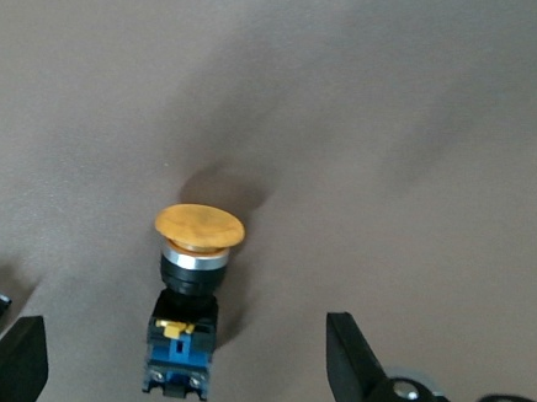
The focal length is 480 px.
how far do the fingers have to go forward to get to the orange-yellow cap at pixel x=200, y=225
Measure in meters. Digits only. 0.038
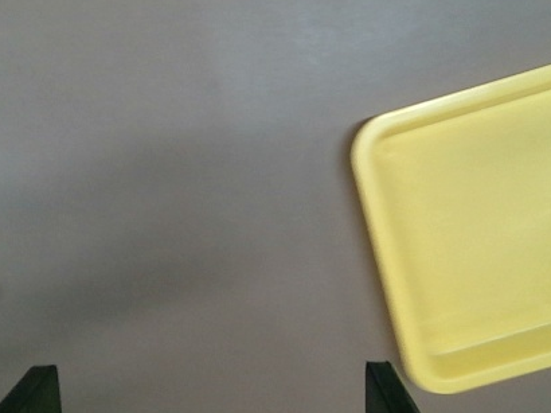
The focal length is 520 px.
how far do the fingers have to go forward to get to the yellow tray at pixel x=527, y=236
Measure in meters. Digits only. 0.311
